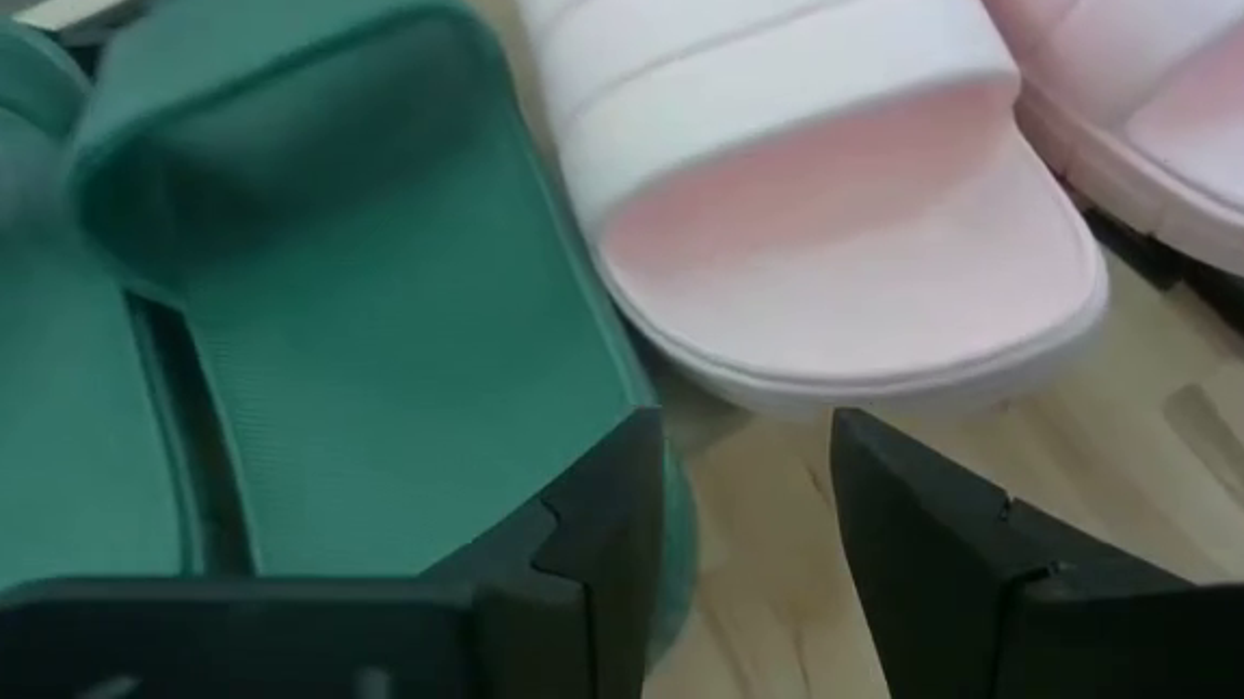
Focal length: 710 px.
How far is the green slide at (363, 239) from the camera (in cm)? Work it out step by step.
Physical size: about 8.9 cm
Edges: (191, 330), (533, 152)
Apparent size = sqrt((533 - 191)^2 + (330 - 152)^2) = 386 px
Distance from the camera = focal length * physical size / apparent size = 710 * 8.9 / 386 = 16.4 cm
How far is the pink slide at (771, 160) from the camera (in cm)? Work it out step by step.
Physical size: about 8.6 cm
Edges: (584, 233), (1014, 66)
Apparent size = sqrt((1014 - 584)^2 + (233 - 66)^2) = 461 px
Distance from the camera = focal length * physical size / apparent size = 710 * 8.6 / 461 = 13.2 cm
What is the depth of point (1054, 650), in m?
0.053
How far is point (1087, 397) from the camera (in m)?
0.289
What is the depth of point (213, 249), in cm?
16.7
